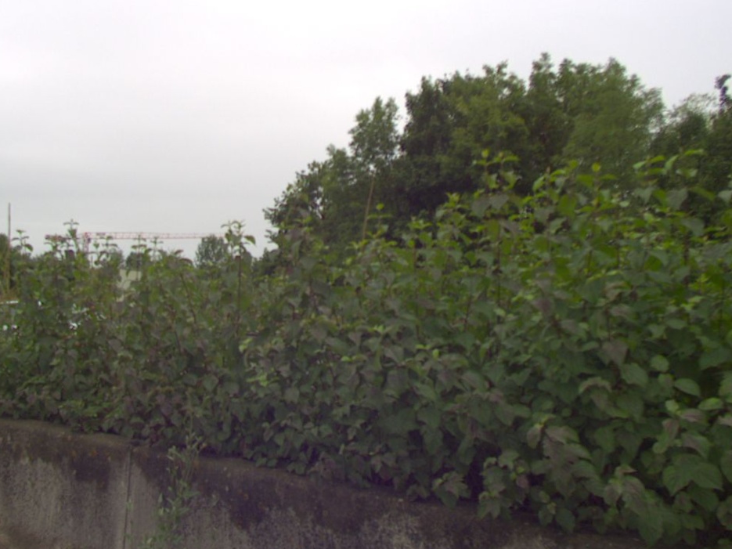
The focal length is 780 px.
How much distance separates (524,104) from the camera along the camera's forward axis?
112 ft

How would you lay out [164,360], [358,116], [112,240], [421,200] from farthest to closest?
1. [358,116]
2. [421,200]
3. [164,360]
4. [112,240]

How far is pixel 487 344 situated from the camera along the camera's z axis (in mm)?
2771

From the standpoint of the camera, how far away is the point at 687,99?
41.0 m

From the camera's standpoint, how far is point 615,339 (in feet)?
7.55

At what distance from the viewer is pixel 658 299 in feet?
7.23

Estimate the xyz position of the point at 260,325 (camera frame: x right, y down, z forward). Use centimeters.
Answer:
(-51, 24, 372)

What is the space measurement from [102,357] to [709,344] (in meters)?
2.62

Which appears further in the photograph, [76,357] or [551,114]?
[551,114]

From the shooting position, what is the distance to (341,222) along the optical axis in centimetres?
4409

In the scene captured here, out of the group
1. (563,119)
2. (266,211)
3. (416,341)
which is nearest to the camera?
(416,341)

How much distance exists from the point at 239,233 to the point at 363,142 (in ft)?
113

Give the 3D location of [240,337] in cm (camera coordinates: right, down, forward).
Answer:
(-56, 27, 341)

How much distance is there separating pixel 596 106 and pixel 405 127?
39.8 ft

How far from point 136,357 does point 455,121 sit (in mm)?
38032

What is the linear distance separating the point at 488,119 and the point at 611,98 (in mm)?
6671

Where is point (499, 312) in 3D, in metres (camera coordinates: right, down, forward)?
(0.48, 0.14, 3.04)

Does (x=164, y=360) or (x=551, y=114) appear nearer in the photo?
(x=164, y=360)

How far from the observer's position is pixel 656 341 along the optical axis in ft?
6.92

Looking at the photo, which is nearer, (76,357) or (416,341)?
(416,341)

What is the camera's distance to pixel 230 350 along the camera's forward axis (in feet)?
11.0

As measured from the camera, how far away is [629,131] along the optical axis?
94.2ft

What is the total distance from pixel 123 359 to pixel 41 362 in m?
0.58
